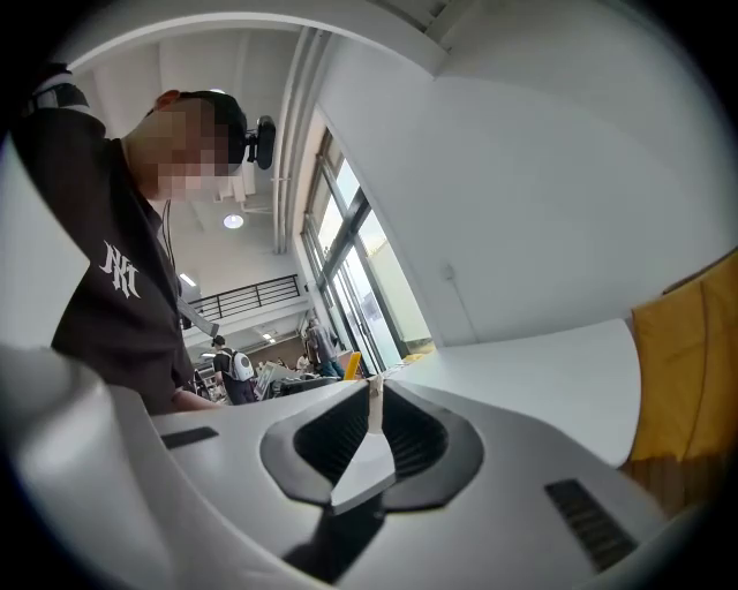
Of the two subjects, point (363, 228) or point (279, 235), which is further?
point (279, 235)

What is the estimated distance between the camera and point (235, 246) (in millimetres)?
4997

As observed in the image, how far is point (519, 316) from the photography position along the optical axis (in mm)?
828

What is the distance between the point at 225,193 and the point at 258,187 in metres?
0.877

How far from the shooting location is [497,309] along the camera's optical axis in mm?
942

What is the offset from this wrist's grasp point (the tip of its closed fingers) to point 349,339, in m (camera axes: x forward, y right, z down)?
(3.811, -0.510, 1.004)

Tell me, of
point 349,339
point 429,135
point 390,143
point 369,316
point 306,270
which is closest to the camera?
point 429,135

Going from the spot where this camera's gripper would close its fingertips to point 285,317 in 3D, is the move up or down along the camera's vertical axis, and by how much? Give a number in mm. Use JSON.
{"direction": "down", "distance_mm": 770}

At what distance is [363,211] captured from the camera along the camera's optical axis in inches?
90.68

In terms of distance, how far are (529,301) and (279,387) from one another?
114.3 centimetres

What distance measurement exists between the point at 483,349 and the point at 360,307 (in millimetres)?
2432

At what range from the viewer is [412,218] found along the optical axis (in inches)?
51.72

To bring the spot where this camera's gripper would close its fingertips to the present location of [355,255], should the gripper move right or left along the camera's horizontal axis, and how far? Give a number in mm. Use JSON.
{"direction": "left", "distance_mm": 268}

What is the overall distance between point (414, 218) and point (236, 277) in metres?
6.024

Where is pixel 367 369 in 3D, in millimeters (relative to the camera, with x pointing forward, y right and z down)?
(3688, -115, 1686)

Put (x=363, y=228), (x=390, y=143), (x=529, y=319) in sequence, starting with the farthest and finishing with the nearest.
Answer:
(x=363, y=228) → (x=390, y=143) → (x=529, y=319)

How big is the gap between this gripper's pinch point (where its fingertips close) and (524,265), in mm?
1060

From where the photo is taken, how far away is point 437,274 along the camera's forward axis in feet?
4.148

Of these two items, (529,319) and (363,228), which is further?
(363,228)

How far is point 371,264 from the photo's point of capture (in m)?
2.565

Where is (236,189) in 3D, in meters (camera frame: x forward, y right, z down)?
(3.234, -3.299, -2.539)

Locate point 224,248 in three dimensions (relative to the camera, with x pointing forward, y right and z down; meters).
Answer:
(4.790, -5.048, -1.546)

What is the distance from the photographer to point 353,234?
103.49 inches

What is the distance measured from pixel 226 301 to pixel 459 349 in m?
6.415

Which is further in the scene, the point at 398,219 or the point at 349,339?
the point at 349,339

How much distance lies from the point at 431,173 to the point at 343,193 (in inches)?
87.44

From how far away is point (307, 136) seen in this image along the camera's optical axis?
2.456 meters
